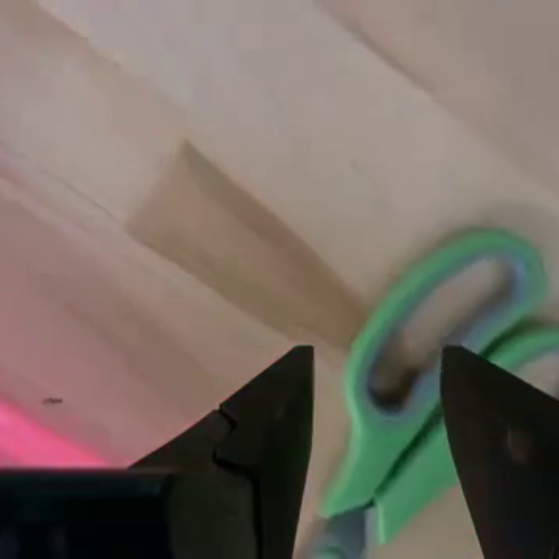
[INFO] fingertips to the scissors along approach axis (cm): 4.3
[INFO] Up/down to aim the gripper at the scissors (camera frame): down
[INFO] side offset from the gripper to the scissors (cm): right: 0.9
